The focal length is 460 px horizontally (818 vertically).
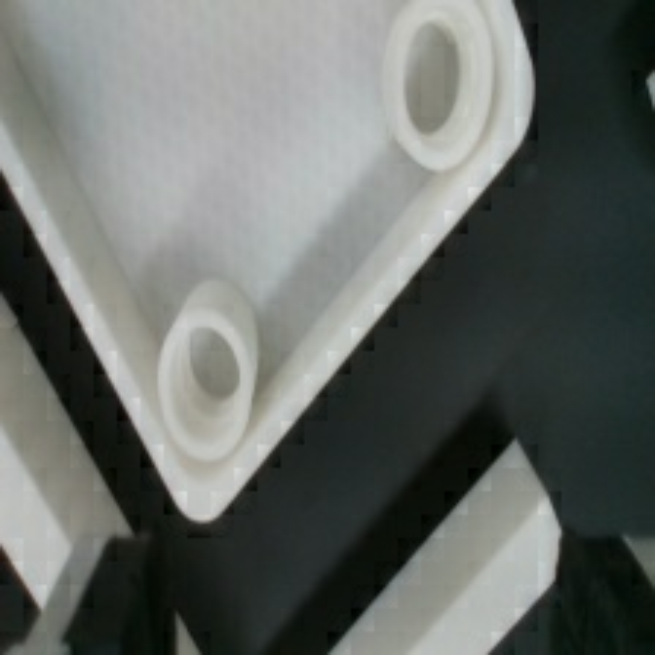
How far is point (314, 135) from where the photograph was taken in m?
0.180

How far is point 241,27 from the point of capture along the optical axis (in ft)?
0.565

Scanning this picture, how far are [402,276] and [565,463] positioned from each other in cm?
10.4

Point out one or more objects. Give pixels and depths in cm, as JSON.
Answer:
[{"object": "white strip", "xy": [542, 527], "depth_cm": 18.1}, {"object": "panel", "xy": [176, 179], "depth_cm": 18.0}]

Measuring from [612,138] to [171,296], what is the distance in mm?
182

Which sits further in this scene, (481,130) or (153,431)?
(153,431)

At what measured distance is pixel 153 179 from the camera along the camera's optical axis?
0.180 m

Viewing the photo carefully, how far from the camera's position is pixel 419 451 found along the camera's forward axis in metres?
0.205

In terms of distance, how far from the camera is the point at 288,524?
20.8cm

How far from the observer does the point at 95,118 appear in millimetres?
175

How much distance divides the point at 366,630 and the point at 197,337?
10.3cm

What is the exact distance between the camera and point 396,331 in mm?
196

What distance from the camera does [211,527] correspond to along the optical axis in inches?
8.12

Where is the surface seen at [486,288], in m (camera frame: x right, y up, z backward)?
(0.065, 0.008, -0.195)

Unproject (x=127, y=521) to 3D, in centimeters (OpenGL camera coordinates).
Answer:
(-9.0, -5.0, -20.4)

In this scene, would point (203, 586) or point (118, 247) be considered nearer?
point (118, 247)

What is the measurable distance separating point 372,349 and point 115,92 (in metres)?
0.115

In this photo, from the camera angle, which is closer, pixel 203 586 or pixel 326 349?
pixel 326 349
